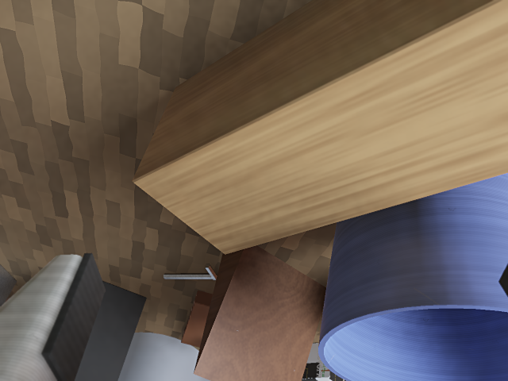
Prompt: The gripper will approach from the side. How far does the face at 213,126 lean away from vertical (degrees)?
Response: Approximately 0 degrees

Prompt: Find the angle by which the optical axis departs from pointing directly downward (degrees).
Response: Approximately 50 degrees

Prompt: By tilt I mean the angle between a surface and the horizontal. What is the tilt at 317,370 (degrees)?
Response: Approximately 90 degrees

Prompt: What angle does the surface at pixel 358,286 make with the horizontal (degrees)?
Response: Approximately 86 degrees

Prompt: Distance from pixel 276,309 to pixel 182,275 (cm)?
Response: Approximately 7.7 cm

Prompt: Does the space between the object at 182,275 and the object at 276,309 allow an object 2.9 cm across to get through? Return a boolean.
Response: False

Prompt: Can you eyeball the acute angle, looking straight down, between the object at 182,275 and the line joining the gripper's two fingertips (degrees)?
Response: Approximately 15 degrees

